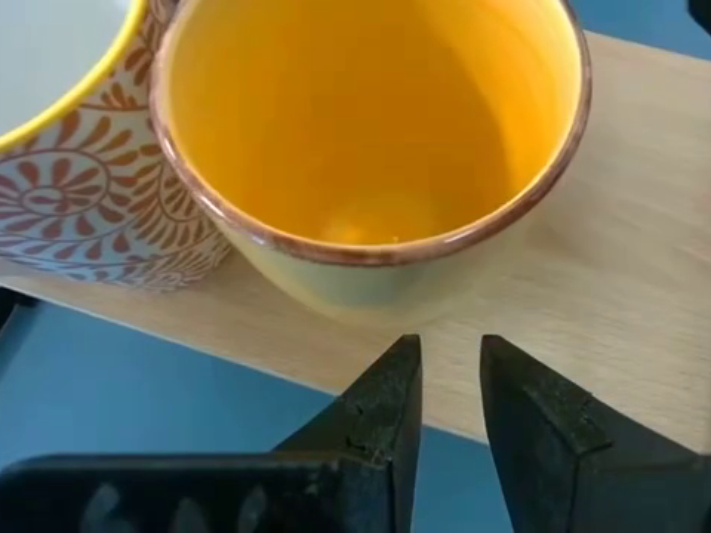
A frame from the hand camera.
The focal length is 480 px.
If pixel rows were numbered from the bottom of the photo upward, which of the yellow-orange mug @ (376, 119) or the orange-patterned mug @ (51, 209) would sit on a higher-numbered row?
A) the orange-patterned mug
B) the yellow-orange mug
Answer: B
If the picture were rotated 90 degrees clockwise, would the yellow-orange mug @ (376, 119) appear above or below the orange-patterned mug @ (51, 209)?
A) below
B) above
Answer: A
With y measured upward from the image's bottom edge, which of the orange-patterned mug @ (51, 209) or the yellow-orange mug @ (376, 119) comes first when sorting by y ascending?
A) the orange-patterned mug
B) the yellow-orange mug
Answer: A
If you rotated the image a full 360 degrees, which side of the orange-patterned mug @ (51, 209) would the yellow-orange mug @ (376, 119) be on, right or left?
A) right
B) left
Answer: A
